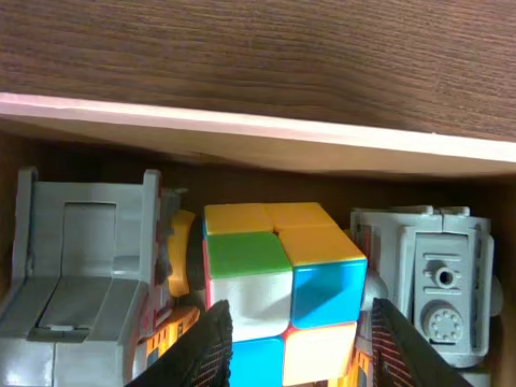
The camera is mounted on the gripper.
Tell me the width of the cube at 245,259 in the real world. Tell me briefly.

2.7 cm or so.

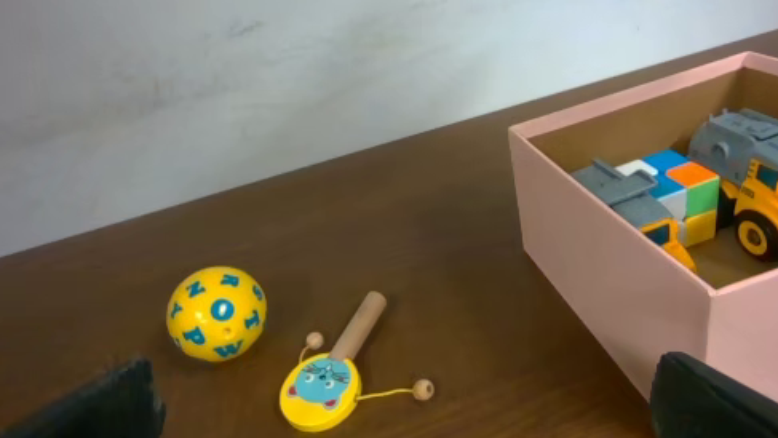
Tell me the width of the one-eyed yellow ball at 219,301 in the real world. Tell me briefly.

6.2 cm or so.

